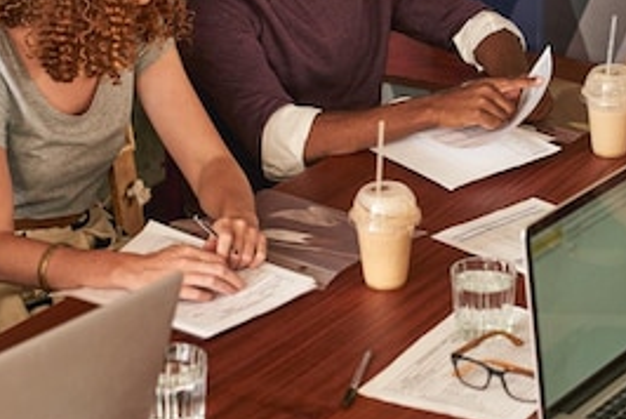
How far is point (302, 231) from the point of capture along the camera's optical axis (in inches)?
97.5

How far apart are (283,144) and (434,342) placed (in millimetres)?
820

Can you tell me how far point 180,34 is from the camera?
2.87 metres

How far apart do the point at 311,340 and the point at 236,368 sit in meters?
0.12

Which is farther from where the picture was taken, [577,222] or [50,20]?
[50,20]

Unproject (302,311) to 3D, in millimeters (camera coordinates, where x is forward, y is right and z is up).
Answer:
(2228, -13, -128)

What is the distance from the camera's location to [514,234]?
2439mm

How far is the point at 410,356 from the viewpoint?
210 centimetres

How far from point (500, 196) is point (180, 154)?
1.76ft

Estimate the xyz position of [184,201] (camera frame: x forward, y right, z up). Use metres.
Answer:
(3.24, -0.23, 0.02)

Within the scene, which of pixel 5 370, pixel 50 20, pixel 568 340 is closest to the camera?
pixel 5 370

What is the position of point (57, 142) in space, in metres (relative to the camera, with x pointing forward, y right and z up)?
(2.71, -0.39, 0.10)

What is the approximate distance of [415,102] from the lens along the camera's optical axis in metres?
2.82

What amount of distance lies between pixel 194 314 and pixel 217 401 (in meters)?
0.23

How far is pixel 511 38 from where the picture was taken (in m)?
3.28

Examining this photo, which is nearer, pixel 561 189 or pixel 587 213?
pixel 587 213

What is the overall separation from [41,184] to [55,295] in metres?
0.27

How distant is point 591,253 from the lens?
1.94 metres

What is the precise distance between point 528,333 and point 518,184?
550 mm

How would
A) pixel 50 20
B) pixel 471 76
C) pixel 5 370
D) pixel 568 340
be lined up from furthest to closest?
pixel 471 76, pixel 50 20, pixel 568 340, pixel 5 370

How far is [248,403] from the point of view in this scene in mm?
1991

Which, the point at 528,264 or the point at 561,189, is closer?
the point at 528,264

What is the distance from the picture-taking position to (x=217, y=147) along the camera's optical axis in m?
2.78
